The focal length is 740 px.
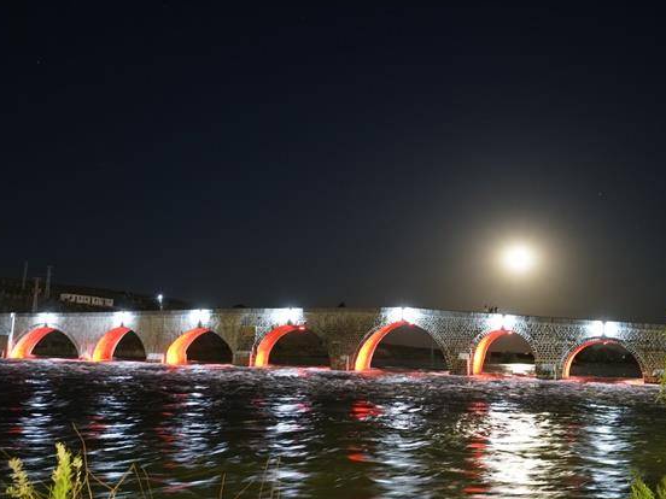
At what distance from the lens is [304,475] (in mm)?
12888

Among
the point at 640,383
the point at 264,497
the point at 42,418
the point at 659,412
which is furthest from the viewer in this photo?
the point at 640,383

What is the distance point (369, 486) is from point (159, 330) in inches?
1842

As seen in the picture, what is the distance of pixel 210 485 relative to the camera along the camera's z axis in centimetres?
1196

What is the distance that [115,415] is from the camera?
2149cm

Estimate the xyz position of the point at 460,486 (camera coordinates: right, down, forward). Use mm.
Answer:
(2060, 3837, 12055)

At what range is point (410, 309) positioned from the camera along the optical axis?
4649 centimetres

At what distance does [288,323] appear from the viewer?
50.9 metres

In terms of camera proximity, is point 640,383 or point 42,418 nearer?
point 42,418

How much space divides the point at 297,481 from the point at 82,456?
4.83 metres

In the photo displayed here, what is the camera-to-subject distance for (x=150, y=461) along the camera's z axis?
45.7 ft

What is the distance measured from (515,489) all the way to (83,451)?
8421mm

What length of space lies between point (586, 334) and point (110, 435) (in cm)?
3280

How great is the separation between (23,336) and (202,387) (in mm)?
39045

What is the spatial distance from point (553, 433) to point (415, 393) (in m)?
12.8

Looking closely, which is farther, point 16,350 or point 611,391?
point 16,350

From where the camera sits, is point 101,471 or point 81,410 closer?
point 101,471

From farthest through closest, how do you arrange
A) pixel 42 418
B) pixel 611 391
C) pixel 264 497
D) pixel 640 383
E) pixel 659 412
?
pixel 640 383
pixel 611 391
pixel 659 412
pixel 42 418
pixel 264 497

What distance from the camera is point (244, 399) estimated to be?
26934 mm

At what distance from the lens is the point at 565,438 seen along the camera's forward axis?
17976mm

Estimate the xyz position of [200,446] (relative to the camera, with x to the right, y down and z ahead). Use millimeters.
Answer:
(-2807, 4190, 15840)

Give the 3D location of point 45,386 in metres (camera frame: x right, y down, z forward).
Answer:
(-12.37, 5.89, 32.06)

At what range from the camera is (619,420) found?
74.0 ft
